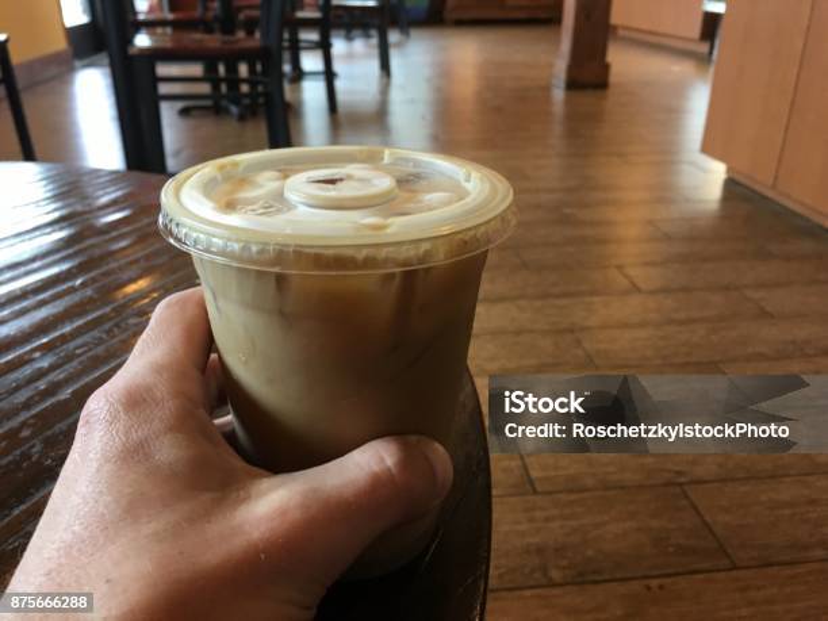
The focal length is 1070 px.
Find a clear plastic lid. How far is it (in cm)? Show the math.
Position in the image: (337, 209)
Opposite edges: (161, 211), (513, 209)
Apparent span = sqrt((513 - 161)^2 + (211 - 209)^2) = 352 px
Real span: about 9.7 cm
Distance = focal length * real span / apparent span = 1070 * 9.7 / 352 = 29.5 cm
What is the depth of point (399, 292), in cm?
28.2
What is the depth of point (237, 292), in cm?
29.0
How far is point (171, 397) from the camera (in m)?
0.304
